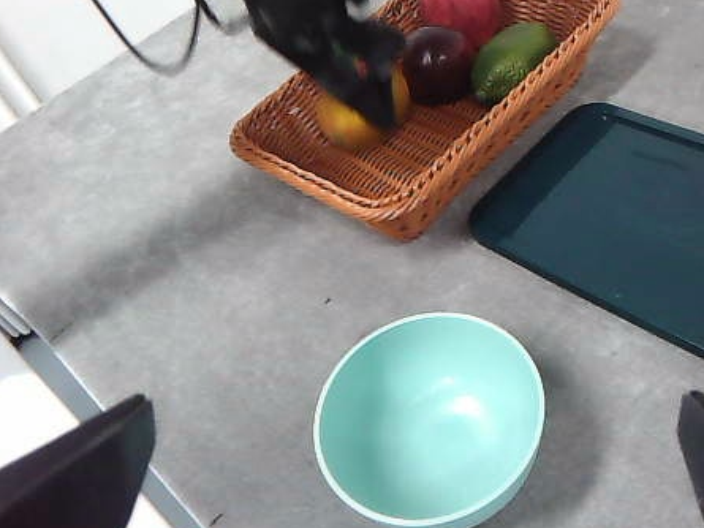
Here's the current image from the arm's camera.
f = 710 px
Input: Which lies at a shorter distance from the camera: the point at column 644, row 346 or the point at column 701, row 402?
Output: the point at column 701, row 402
Input: Tell me how far it is between the green fruit seen at column 507, row 56 and the bowl seen at column 429, row 419. Roughly is fine.
Output: 0.28 m
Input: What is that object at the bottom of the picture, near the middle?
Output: A light turquoise bowl.
Input: Please report the distance between the lens and the green fruit seen at column 507, row 56. Roughly is fine.
Output: 0.53 m
Input: Find the depth of the dark red-purple fruit seen at column 440, row 59. Roughly is fine.
Output: 0.55 m
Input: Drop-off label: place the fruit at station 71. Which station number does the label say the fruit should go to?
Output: The label says station 71.
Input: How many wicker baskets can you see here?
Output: There is one wicker basket.
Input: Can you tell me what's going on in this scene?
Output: A black gripper is reaching into a woven basket of fruit on a grey surface. A light turquoise bowl and a dark tray sit nearby, and parts of another gripper show at the lower edges.
